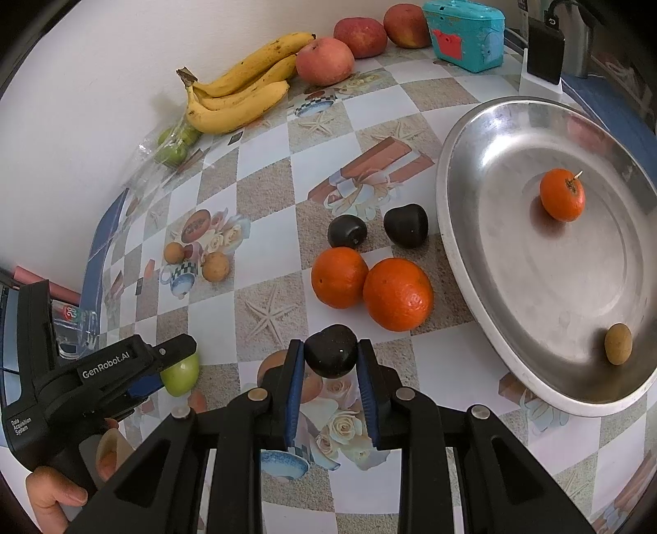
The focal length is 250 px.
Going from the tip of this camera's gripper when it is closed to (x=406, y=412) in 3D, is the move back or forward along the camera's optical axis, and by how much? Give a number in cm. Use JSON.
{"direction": "back", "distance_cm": 5.9}

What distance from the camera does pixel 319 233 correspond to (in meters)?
0.190

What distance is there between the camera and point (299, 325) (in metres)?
0.176

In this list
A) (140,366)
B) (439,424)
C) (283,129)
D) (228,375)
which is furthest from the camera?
(283,129)

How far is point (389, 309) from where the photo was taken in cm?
12.3

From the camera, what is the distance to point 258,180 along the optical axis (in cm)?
23.5

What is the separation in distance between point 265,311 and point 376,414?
136 millimetres

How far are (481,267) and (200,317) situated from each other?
0.233 meters

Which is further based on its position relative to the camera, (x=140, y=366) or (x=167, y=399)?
(x=167, y=399)

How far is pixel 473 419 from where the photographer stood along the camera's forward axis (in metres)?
0.061

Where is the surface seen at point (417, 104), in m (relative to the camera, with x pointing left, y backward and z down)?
(-0.087, -0.189, -0.172)

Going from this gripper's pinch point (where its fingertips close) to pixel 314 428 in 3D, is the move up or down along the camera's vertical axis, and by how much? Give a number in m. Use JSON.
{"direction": "down", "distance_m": 0.063}

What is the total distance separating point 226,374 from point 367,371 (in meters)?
0.146

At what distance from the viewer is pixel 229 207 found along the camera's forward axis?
0.794ft

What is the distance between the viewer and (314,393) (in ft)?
0.519

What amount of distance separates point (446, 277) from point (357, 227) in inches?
2.58

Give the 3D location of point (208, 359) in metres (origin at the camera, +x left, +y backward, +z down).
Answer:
(0.107, -0.200, 0.069)

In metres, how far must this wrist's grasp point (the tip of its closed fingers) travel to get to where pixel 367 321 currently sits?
0.040

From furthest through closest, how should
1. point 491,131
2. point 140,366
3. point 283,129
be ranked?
1. point 283,129
2. point 491,131
3. point 140,366

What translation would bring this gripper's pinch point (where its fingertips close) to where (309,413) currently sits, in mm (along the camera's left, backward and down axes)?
(13, -26, 52)

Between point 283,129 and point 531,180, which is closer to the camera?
point 531,180

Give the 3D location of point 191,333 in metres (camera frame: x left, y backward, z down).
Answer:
(0.133, -0.217, 0.050)

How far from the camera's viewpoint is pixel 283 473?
14.7 centimetres

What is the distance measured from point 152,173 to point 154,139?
0.077m

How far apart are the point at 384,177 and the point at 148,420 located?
0.366 m

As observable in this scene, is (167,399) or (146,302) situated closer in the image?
(167,399)

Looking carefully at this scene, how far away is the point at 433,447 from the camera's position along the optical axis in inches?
2.05
